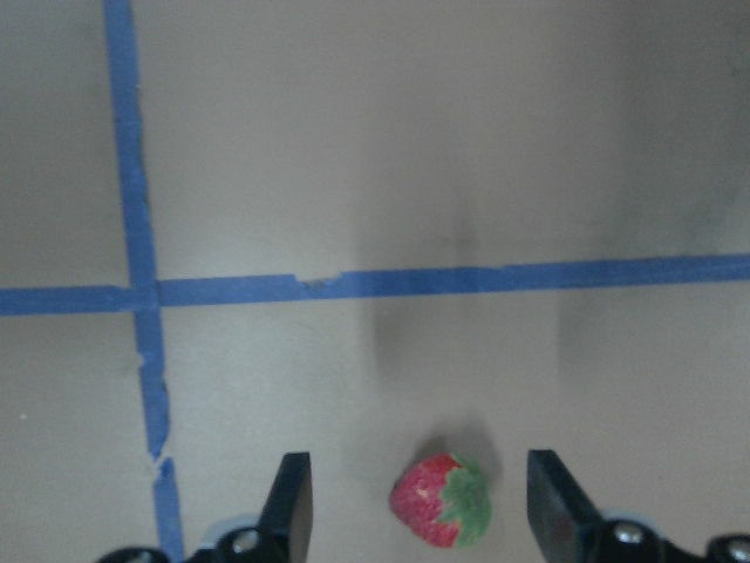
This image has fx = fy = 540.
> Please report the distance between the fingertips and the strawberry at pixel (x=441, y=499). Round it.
0.03 m
